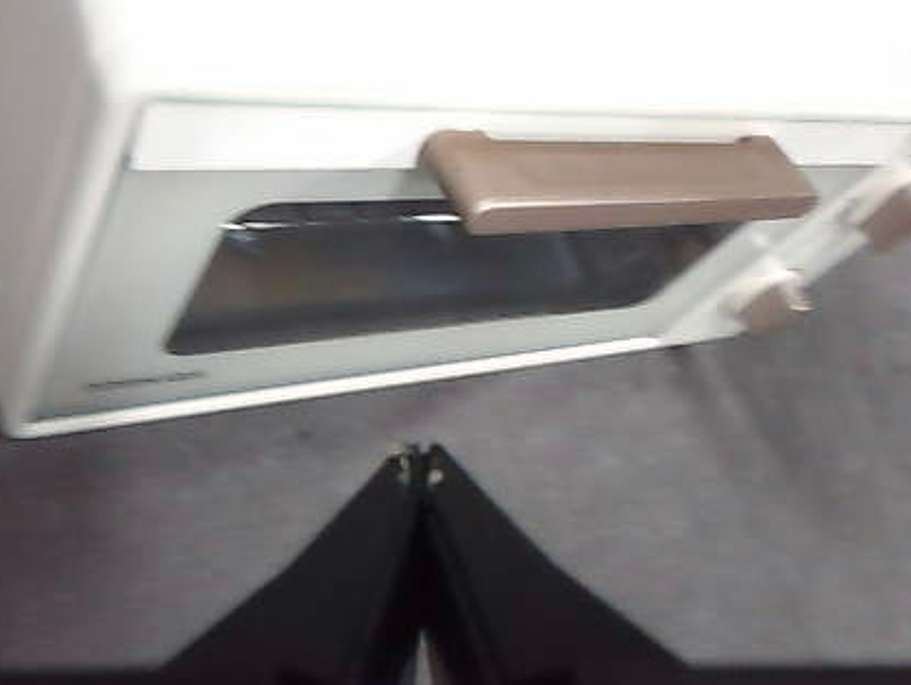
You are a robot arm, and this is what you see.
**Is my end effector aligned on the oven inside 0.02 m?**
no

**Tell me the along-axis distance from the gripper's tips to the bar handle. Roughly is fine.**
approximately 0.16 m

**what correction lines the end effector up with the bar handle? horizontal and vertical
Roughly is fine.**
0.05 m to the right, then 0.00 m up

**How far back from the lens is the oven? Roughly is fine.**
approximately 0.24 m

